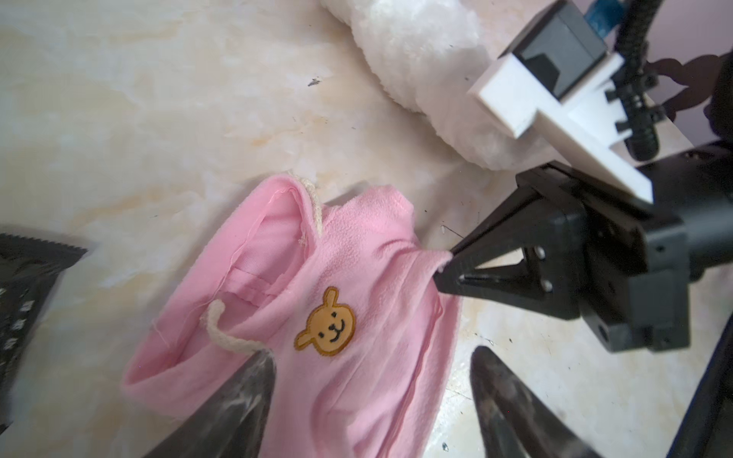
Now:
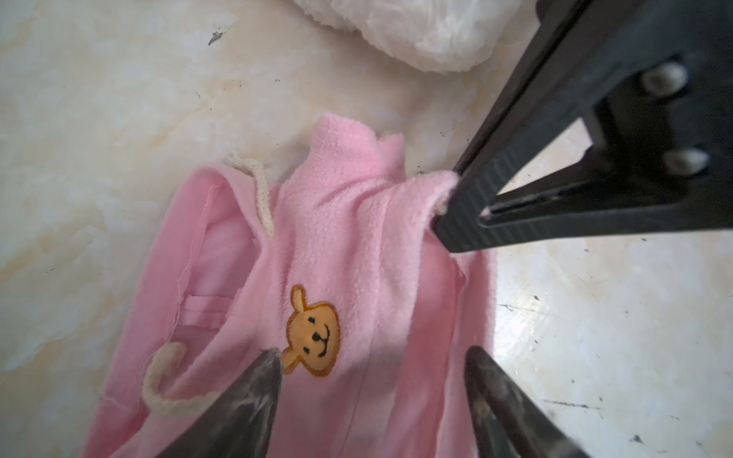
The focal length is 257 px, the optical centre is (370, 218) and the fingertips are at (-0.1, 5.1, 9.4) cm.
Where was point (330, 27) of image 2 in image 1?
[398, 104]
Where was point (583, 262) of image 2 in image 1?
[545, 324]
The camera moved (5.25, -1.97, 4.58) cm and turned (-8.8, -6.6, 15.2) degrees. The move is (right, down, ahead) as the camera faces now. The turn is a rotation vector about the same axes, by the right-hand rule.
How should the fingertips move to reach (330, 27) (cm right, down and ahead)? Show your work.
Match in image 1: (398, 104)
Lens distortion: small
Corrected for the turn = (398, 104) rotated by (8.8, 6.6, -15.2) degrees = (392, 43)
Shift in x = 392 - 330 = 62 px
Pixels from centre = 392 - 370 = 22 px
Depth = (focal length × move right - pixels from centre × move ahead) / shift = (257 × 5.25 - 22 × 4.58) / 62 = (1349.25 - 100.76) / 62 = 1248.49 / 62 = 20.1 cm
Right of the camera ≈ -3.2 cm
Down from the camera ≈ -13.9 cm
From the fingertips = (right, down, depth) - fingertips = (-3.2, -13.9, 20.1) - (-0.1, 5.1, 9.4) = (-3.1, -19.0, 10.7) cm
Would closing now pinch that exact spot? no
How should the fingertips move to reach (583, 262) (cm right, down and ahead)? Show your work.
Match in image 1: (545, 324)
Lens distortion: small, but non-square pixels can throw off triangulation
Depth ≈ 16.4 cm
Right of the camera = (x - centre x) × depth / focal length = (583 - 370) × 16.4 / 257 = 13.6 cm
Down from the camera = (y - centre y) × depth / focal length = (262 - 218) × 16.4 / 257 = 2.8 cm
From the fingertips = (right, down, depth) - fingertips = (13.6, 2.8, 16.4) - (-0.1, 5.1, 9.4) = (13.7, -2.3, 7.0) cm
Would closing now pinch that exact spot? no
